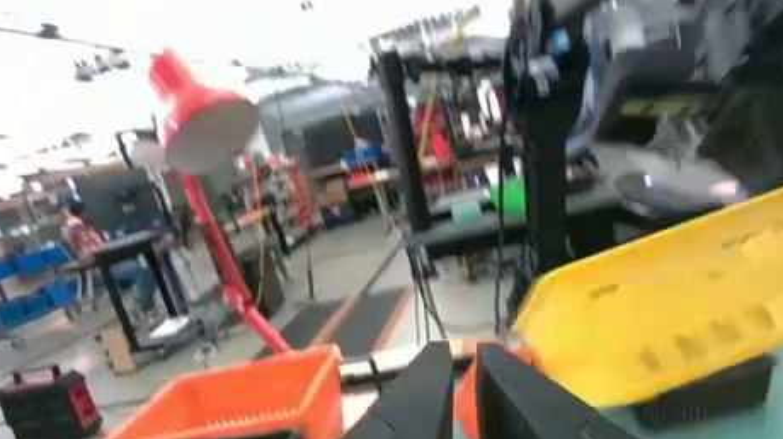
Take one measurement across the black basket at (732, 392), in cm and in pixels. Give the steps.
True size ≈ 13.4 cm
Edge pixels: (642, 426), (769, 377)
Size in the image = √((769 − 642)² + (426 − 377)²) = 136 px
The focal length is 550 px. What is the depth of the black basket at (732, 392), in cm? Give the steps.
Distance from the camera = focal length × true size / size in the image = 550 × 13.4 / 136 = 54.2 cm
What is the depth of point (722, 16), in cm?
31.3
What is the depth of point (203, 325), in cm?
407.5
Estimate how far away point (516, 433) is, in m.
0.074
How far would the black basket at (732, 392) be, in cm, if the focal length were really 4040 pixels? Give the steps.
Distance from the camera = focal length × true size / size in the image = 4040 × 13.4 / 136 = 398.1 cm
